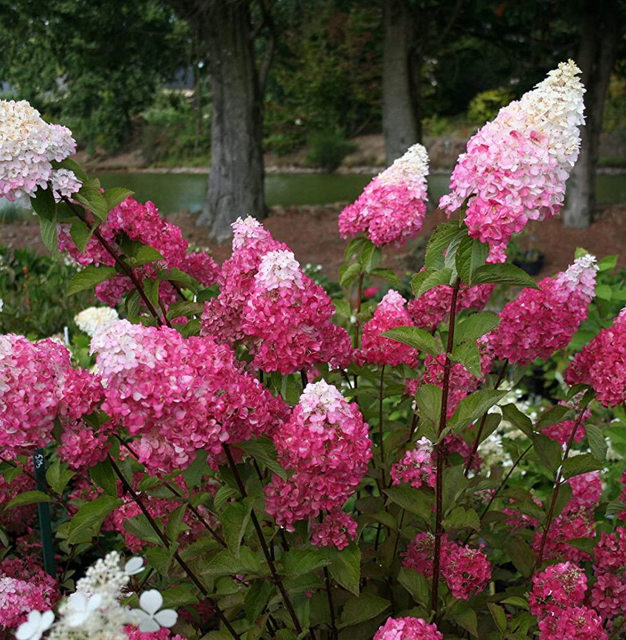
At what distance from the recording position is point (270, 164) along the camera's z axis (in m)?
16.3

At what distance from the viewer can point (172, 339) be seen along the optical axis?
105 centimetres

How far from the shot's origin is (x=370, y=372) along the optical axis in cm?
166

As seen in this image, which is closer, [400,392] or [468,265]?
[468,265]

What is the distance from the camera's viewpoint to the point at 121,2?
7.26m

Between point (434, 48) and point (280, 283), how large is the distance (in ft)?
26.8

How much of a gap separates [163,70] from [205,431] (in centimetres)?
827

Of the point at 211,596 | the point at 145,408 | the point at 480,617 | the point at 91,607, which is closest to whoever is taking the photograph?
the point at 91,607

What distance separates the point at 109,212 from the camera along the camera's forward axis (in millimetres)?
1476

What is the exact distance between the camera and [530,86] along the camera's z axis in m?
7.80

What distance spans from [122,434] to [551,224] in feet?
25.5

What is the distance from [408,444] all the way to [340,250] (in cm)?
637

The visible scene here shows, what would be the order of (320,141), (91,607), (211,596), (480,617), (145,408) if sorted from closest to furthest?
(91,607)
(145,408)
(211,596)
(480,617)
(320,141)

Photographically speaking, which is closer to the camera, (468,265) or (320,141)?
(468,265)

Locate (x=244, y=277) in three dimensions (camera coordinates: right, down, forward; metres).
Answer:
(-0.13, -0.08, 1.34)

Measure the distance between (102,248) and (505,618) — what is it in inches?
45.2

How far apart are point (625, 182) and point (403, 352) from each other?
565 inches

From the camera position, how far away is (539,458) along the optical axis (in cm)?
156

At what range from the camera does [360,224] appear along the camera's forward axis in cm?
188

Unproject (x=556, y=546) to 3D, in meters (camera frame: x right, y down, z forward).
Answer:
(0.59, 0.55, 1.69)

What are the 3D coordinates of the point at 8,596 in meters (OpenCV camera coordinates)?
(-0.60, 0.55, 1.37)

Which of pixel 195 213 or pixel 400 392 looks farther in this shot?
pixel 195 213

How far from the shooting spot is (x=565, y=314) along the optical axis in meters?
1.44
